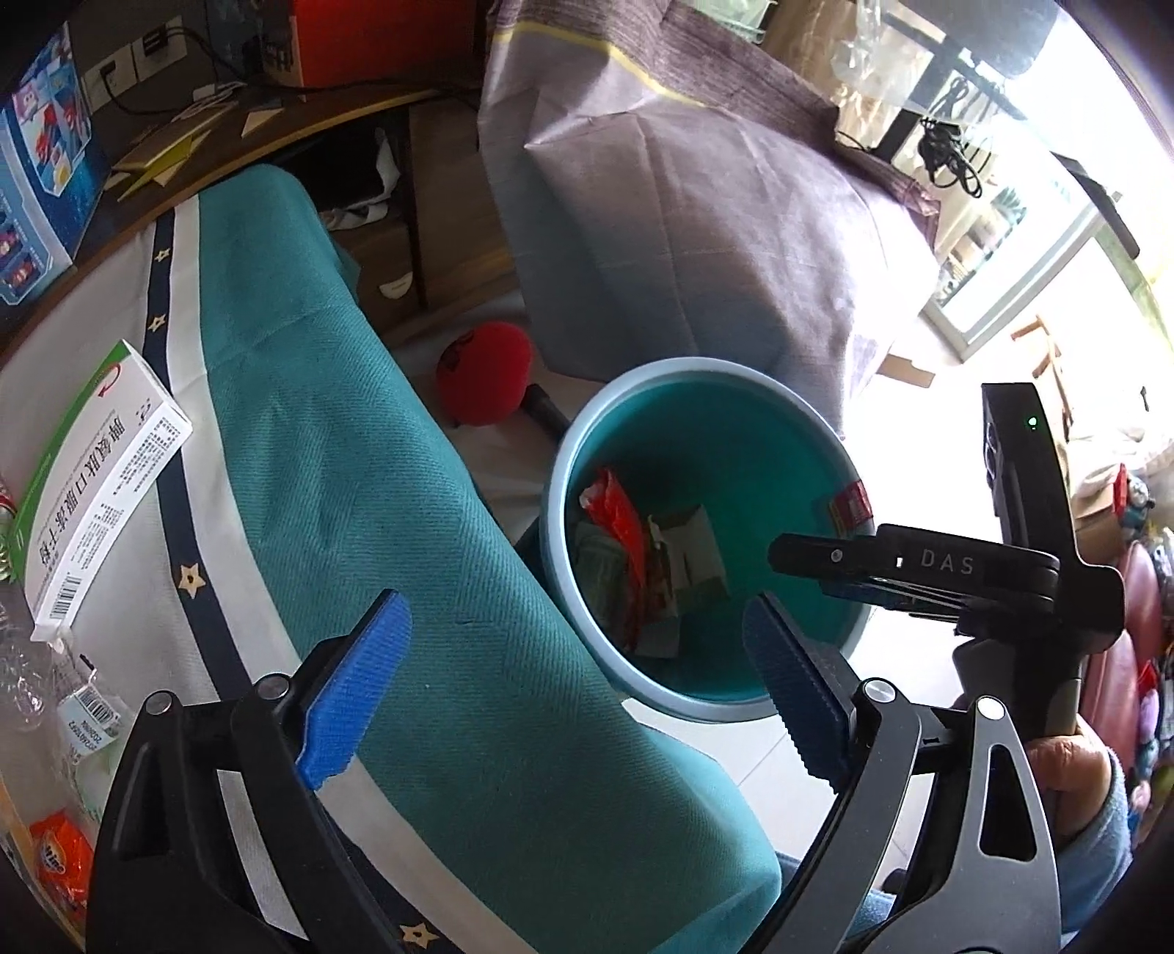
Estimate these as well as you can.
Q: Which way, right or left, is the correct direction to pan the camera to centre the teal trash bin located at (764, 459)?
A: Right
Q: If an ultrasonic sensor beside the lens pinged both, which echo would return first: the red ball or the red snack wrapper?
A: The red snack wrapper
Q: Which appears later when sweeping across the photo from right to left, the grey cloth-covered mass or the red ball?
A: The red ball
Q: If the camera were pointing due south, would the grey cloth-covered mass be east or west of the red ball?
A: West
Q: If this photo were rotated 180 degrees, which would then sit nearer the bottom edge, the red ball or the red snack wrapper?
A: The red ball
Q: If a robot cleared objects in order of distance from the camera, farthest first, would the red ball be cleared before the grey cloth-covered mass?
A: Yes
